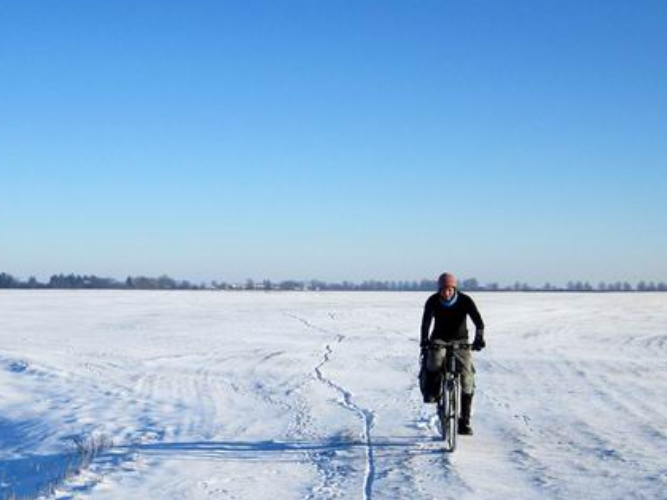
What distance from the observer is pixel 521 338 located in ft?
101

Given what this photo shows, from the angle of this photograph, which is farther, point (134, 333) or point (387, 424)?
point (134, 333)

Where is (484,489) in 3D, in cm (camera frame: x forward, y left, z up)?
(802, -158, -253)

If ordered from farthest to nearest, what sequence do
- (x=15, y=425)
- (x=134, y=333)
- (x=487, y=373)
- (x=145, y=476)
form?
(x=134, y=333), (x=487, y=373), (x=15, y=425), (x=145, y=476)

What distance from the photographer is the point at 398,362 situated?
21.3 meters

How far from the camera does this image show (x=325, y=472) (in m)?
8.68

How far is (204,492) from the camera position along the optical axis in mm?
7807

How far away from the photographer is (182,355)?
74.7ft

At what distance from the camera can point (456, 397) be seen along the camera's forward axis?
10022 millimetres

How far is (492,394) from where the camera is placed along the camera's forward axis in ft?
50.3

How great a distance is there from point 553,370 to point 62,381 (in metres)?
12.1

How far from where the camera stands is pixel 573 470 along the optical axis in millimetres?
8983

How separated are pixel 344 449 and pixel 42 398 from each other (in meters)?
7.88

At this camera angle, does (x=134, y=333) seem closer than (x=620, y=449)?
No

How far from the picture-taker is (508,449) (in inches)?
398

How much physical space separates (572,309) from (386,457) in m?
55.4

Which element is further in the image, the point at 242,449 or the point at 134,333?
the point at 134,333

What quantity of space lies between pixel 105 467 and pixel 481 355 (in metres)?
16.0

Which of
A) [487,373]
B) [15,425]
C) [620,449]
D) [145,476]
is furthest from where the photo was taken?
[487,373]

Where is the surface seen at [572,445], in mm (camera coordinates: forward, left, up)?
(10482, -3204, -2658)

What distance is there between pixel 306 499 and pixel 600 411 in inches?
299

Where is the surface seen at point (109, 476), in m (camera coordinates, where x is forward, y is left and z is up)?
(8.53, 2.61, -2.65)

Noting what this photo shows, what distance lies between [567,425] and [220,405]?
5.90 metres
